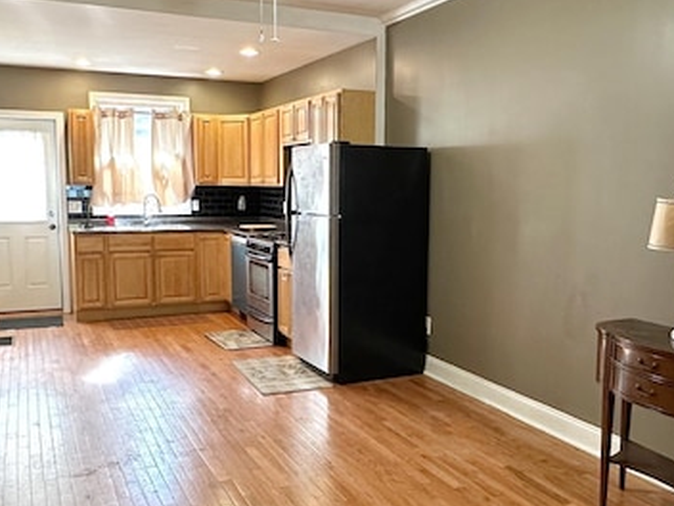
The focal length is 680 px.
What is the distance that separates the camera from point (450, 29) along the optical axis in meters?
4.51

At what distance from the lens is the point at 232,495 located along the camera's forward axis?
118 inches

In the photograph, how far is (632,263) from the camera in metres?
3.21

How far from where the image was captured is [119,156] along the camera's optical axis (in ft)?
23.9

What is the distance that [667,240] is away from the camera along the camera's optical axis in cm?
258

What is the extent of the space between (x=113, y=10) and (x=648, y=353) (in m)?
3.90

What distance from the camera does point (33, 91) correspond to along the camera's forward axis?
23.1ft

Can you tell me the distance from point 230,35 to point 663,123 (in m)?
3.44

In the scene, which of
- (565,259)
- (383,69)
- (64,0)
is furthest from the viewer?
(383,69)

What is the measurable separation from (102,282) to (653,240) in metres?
5.46

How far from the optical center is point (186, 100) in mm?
7580

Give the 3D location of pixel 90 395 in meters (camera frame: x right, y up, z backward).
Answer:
(-1.59, -0.93, -4.43)

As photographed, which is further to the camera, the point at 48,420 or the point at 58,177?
the point at 58,177

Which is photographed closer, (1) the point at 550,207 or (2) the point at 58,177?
(1) the point at 550,207

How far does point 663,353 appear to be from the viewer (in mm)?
2436

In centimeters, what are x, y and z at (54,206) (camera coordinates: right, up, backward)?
(-297, 49, -726)

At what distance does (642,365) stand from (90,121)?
6148mm

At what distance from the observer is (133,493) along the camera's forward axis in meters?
3.01

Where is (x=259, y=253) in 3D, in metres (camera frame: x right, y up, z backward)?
(-0.68, -0.01, -6.04)

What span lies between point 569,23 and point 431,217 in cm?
168

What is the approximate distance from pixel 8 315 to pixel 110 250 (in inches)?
54.2

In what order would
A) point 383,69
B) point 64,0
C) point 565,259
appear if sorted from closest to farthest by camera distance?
point 565,259
point 64,0
point 383,69

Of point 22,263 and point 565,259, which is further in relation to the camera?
point 22,263
